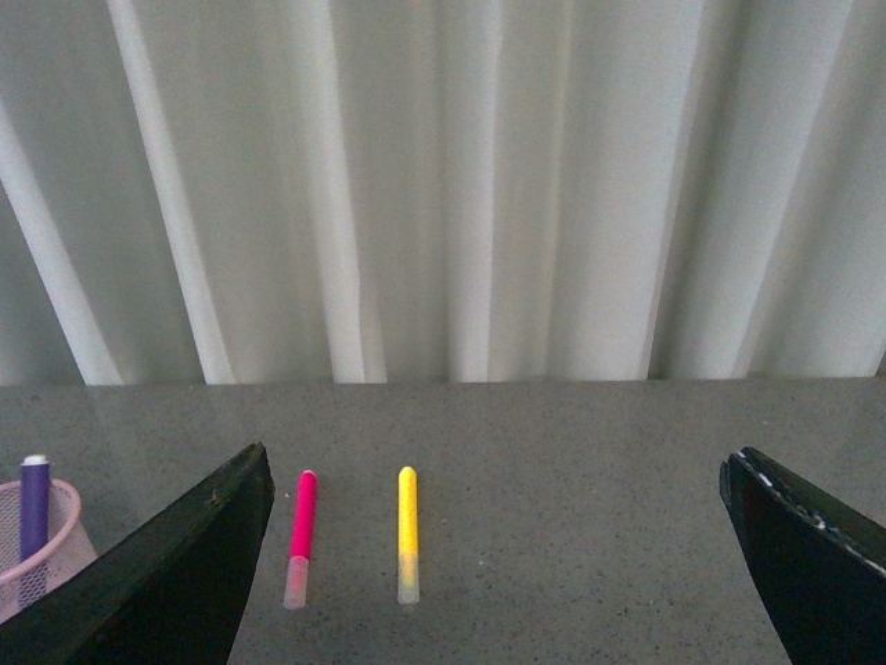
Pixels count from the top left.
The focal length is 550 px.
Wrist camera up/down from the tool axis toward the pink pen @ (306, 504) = down
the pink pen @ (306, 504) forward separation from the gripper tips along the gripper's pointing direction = 26 cm
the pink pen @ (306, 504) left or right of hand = left
